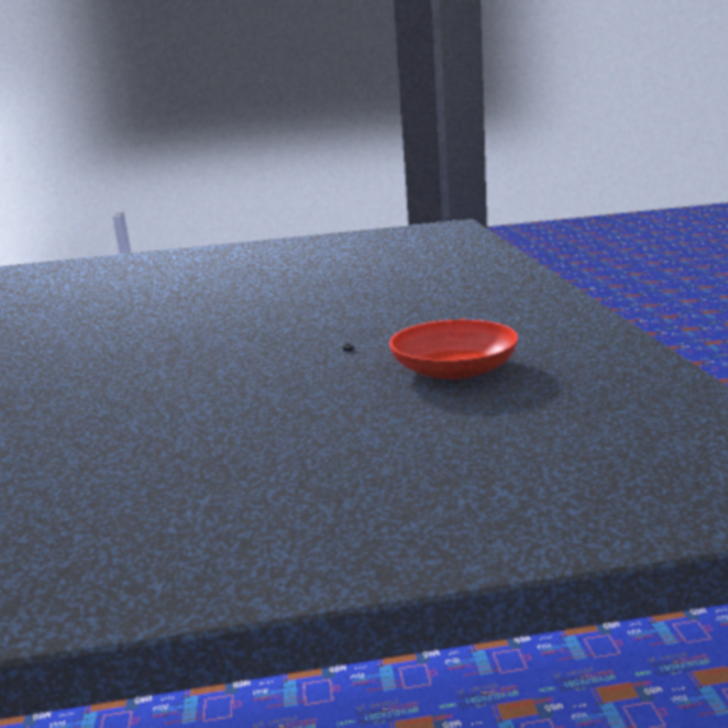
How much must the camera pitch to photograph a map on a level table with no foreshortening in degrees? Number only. 70
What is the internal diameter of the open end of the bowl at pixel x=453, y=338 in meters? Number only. 0.093
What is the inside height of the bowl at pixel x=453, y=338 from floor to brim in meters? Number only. 0.020
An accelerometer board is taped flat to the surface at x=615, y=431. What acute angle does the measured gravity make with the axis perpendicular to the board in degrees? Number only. 0
